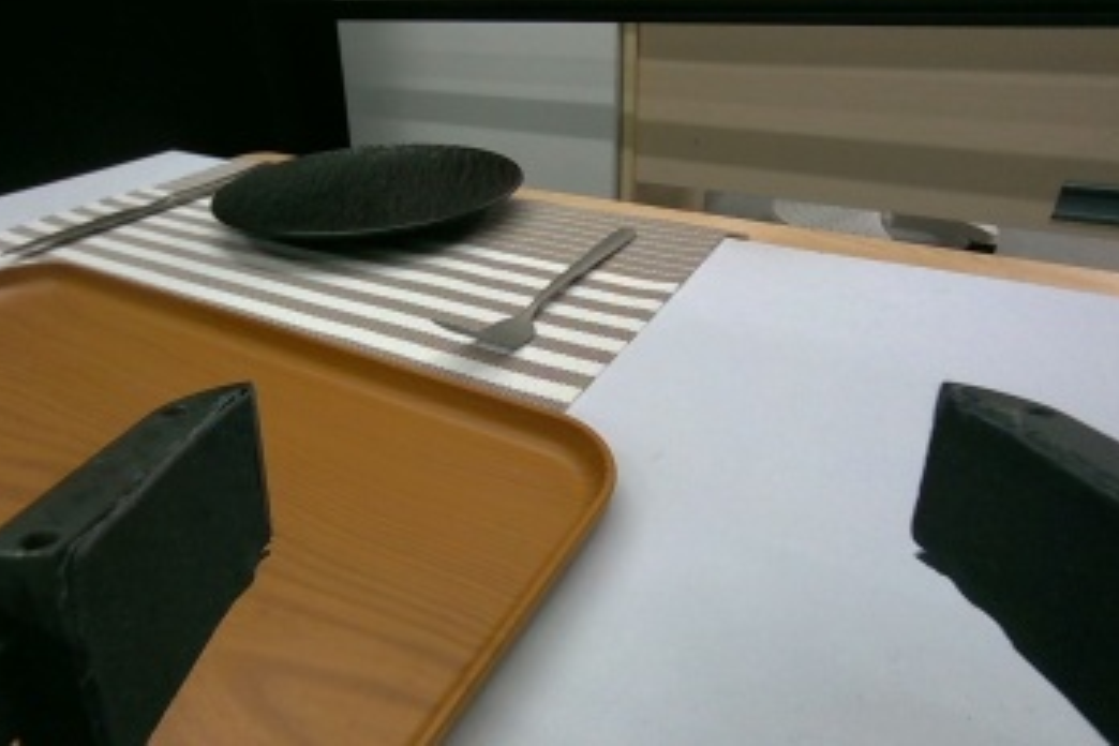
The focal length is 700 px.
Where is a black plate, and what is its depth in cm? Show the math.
Location: (368, 191)
Edges: (212, 203), (523, 177)
Size in the image = √((523 - 212)² + (203 - 177)²) = 312 px
Physical size ≈ 20.5 cm
Distance = focal length × physical size / size in the image = 700 × 20.5 / 312 = 46.0 cm
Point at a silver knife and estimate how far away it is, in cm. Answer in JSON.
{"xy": [123, 220], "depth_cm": 49.6}
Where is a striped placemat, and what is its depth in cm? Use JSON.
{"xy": [364, 294], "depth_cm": 37.3}
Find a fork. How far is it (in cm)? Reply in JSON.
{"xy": [506, 336], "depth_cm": 32.6}
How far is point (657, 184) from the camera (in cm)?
153.7
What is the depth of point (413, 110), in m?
1.692
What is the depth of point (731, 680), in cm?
17.2
